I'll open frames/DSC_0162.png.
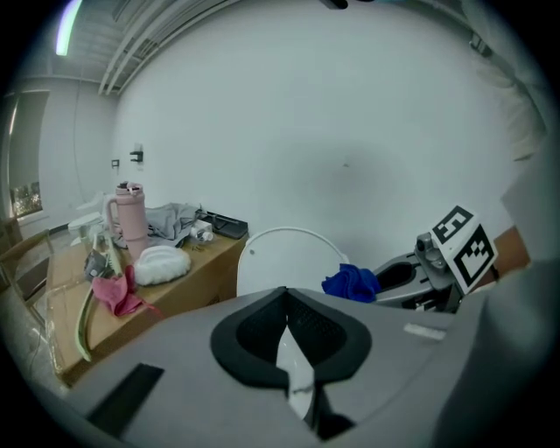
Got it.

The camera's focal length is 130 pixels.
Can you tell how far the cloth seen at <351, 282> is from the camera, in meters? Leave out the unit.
0.151
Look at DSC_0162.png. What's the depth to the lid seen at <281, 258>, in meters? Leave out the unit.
0.391
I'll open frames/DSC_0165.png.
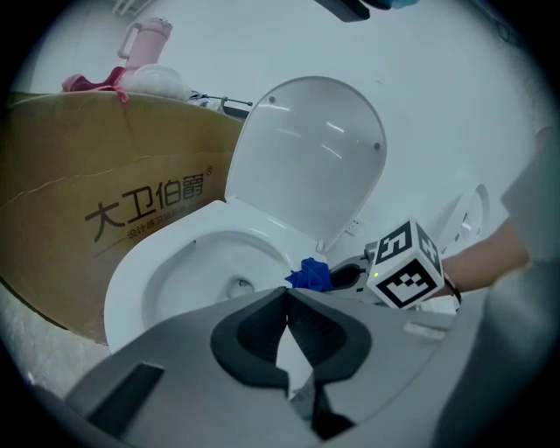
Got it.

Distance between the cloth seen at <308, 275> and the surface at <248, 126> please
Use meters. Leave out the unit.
0.381
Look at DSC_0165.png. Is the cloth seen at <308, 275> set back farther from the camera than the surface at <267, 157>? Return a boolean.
false
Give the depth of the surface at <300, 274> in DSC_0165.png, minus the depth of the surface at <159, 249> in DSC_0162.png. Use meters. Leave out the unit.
-0.081
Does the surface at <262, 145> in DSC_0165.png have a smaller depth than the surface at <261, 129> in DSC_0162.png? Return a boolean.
true
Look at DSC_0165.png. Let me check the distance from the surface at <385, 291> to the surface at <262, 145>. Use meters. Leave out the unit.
0.380
